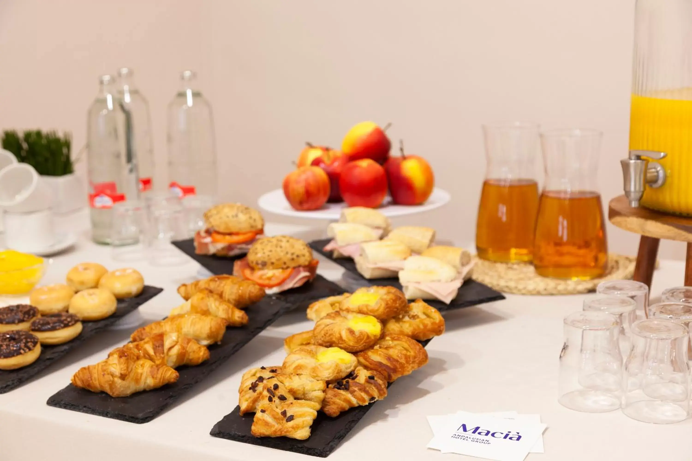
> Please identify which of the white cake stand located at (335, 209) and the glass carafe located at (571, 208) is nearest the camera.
The glass carafe.
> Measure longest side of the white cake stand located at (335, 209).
around 0.31 m
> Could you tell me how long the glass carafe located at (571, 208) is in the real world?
About 0.21 m, I think.
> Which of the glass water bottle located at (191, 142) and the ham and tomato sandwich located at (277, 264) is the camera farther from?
The glass water bottle.
